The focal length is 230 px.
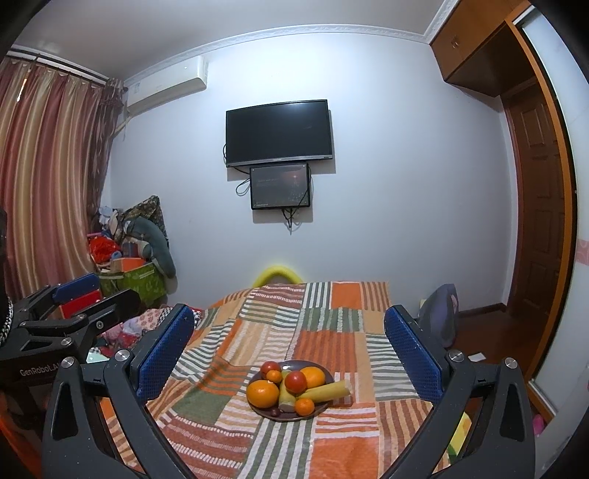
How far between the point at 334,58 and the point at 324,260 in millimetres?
1581

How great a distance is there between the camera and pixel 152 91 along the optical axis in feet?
4.508

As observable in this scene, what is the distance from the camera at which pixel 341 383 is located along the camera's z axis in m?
0.365

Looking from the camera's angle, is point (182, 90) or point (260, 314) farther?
point (182, 90)

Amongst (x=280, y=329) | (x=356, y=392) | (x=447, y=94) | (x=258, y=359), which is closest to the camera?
(x=356, y=392)

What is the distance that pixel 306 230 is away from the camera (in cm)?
155.1

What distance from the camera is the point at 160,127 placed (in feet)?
5.143

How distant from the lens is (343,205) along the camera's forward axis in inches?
58.59

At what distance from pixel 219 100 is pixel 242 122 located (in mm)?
358

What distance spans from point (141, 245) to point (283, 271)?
112.6cm

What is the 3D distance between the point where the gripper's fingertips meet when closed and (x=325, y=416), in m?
0.373

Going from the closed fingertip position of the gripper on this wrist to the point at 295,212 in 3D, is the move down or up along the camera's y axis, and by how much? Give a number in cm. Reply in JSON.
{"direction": "up", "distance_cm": 25.2}

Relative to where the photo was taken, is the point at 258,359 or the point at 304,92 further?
the point at 304,92

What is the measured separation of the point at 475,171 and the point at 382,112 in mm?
892

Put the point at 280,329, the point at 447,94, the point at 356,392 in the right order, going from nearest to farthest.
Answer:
the point at 356,392 < the point at 280,329 < the point at 447,94

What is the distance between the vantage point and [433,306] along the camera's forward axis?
130.9 centimetres

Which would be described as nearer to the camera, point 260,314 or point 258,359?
point 258,359

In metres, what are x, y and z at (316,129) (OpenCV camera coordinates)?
(0.188, -0.761, 1.364)

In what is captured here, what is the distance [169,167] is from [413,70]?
2.151 meters

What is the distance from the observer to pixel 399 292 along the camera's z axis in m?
1.529

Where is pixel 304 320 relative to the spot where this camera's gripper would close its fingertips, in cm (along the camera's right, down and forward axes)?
(5.4, 21.3, 59.2)

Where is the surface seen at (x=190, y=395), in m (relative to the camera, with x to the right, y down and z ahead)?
(-0.224, 0.345, 0.403)

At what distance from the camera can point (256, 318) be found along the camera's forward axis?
0.725 m

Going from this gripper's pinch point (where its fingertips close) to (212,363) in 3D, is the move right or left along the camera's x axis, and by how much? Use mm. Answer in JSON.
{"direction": "left", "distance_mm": 196}

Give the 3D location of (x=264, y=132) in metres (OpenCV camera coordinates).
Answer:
(-0.161, -0.754, 1.408)

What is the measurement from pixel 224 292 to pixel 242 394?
4.422 ft

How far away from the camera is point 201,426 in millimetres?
313
